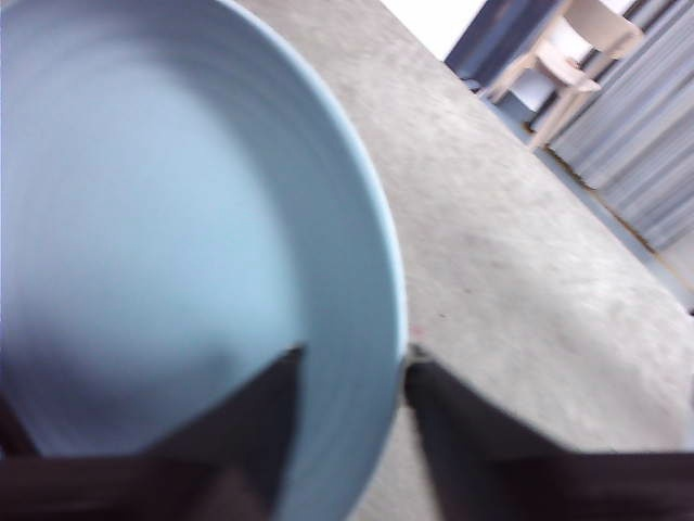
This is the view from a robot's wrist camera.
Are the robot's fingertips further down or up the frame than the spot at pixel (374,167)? down
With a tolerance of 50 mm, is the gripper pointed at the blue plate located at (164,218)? nope
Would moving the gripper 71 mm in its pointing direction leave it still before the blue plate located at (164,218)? nope
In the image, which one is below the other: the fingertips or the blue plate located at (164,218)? the fingertips
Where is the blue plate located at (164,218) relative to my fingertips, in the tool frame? 66 mm left, 26 mm up, 50 mm forward
